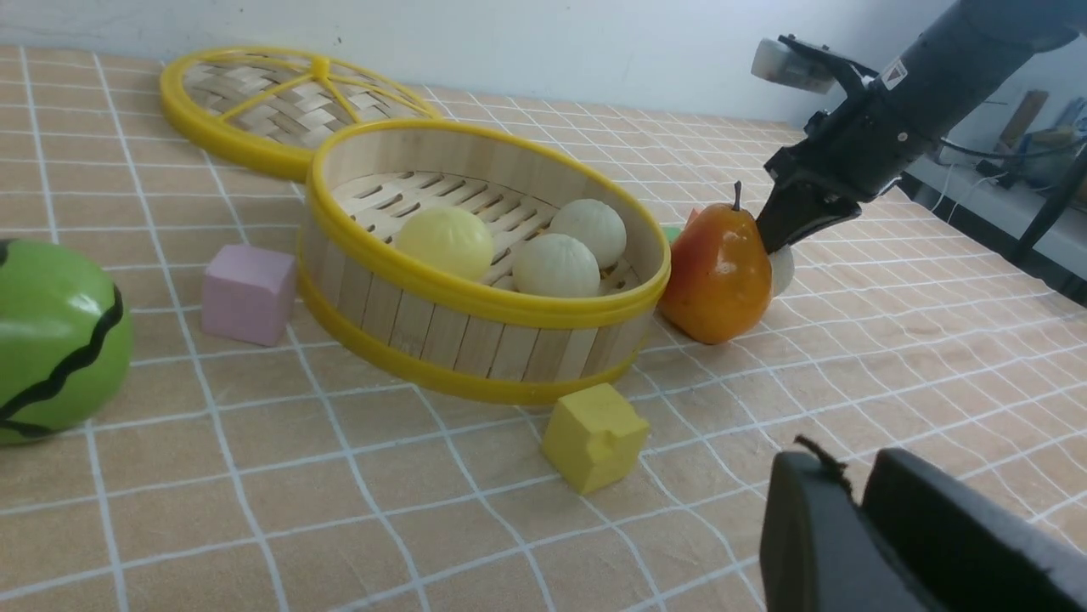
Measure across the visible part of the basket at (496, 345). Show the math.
Actual span ~ 19.9 cm
Edge pixels: (308, 207), (652, 322)
Apparent span = sqrt((652 - 308)**2 + (322 - 207)**2) = 363 px
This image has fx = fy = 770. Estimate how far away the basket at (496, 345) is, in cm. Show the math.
Distance from the camera = focal length * actual span / apparent span = 770 * 19.9 / 363 = 42.2 cm
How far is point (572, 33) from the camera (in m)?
0.857
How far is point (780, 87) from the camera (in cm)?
109.5
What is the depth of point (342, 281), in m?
0.394
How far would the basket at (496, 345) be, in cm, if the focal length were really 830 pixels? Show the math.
Distance from the camera = focal length * actual span / apparent span = 830 * 19.9 / 363 = 45.5 cm
